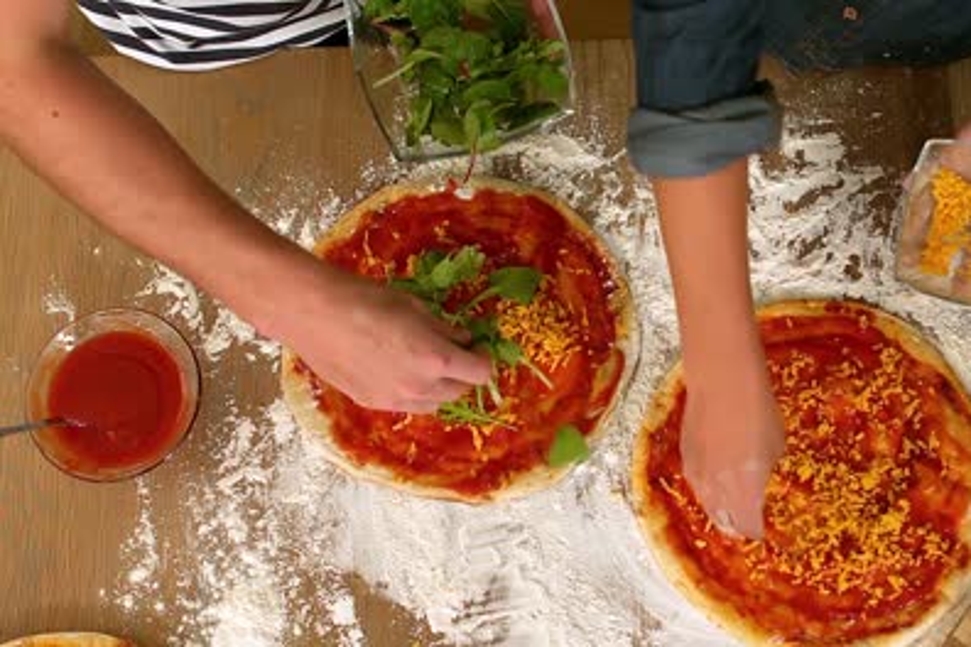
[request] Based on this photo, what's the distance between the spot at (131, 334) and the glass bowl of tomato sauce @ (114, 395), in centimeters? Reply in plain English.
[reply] Measured point to point, the spot at (131, 334) and the glass bowl of tomato sauce @ (114, 395) are 4.9 centimeters apart.
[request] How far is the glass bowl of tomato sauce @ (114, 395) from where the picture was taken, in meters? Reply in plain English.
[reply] Looking through the camera, the glass bowl of tomato sauce @ (114, 395) is about 1.326 meters away.
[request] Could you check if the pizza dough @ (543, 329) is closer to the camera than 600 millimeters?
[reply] no
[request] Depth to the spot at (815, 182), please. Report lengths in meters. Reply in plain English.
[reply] Looking through the camera, the spot at (815, 182) is about 1.377 meters away.
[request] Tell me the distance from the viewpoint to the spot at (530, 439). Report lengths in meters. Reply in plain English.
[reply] Along the camera's viewing axis, the spot at (530, 439) is 1.326 meters out.
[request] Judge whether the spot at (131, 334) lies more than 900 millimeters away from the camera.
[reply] yes
